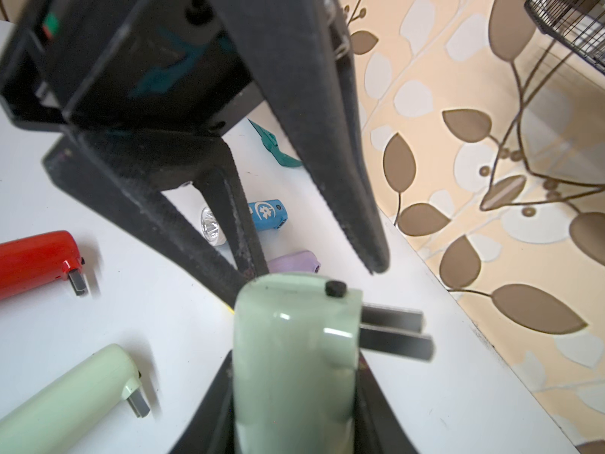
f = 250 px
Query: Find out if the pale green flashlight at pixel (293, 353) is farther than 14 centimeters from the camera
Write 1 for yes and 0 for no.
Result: 0
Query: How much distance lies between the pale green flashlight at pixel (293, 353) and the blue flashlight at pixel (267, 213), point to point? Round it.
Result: 28 centimeters
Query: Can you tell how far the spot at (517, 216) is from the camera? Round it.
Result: 43 centimeters
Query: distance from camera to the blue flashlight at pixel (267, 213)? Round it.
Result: 34 centimeters
